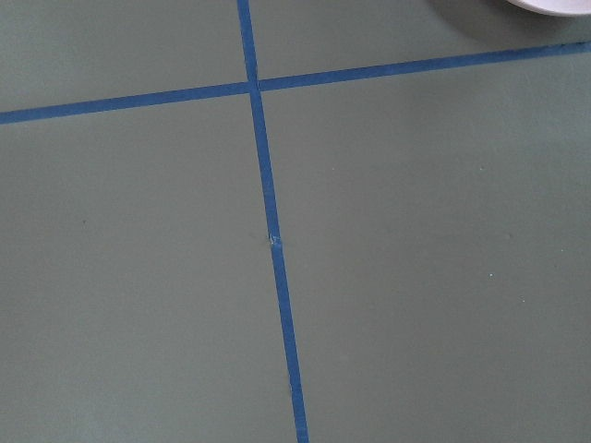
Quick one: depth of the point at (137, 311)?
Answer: ~37.3 cm.
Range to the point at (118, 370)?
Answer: ~37.3 cm.
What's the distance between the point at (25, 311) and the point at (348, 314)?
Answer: ~28.0 cm.
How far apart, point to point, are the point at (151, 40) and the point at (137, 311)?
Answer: ~23.5 cm.
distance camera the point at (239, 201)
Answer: ~37.5 cm.
